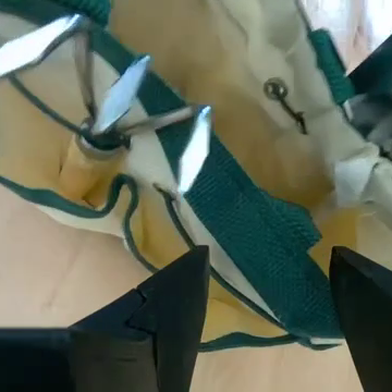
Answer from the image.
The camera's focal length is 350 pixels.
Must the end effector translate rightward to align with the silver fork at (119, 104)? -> Nope
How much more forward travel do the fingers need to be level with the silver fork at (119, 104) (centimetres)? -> Approx. 1.1 centimetres.
